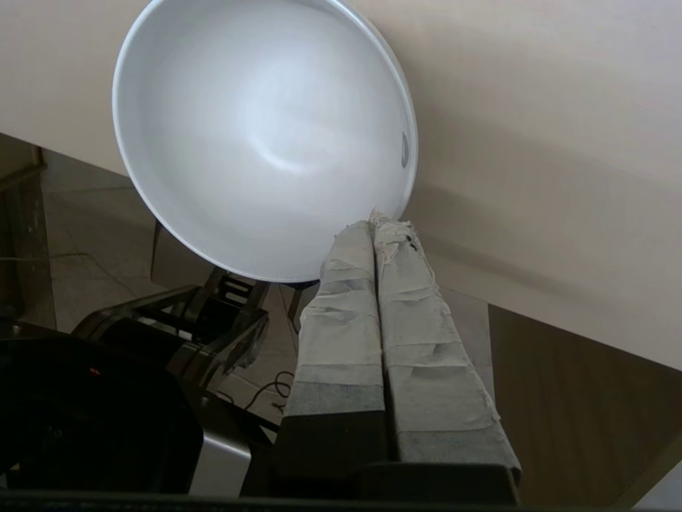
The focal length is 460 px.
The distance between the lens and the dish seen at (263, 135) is 206 millimetres.
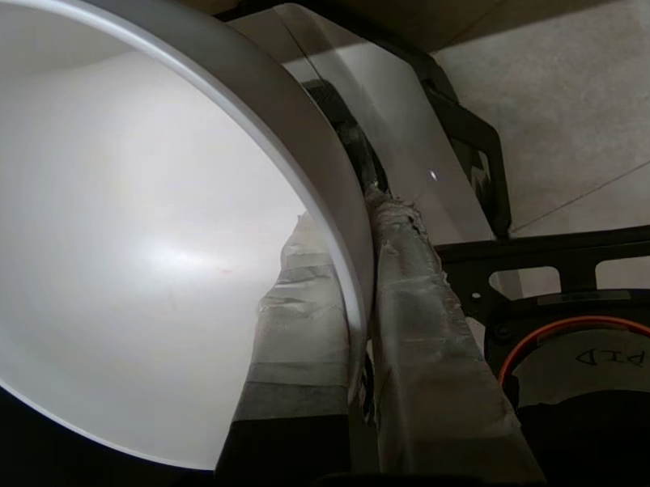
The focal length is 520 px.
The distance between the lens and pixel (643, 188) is 841 millimetres.
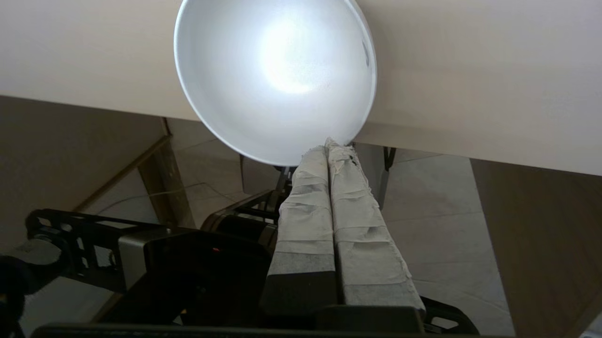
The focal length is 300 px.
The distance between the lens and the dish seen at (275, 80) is 209 millimetres.
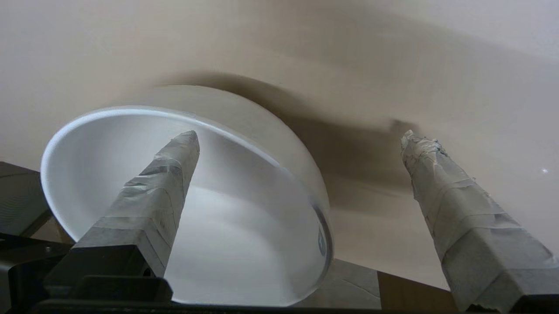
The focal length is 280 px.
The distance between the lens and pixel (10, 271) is 396 millimetres.
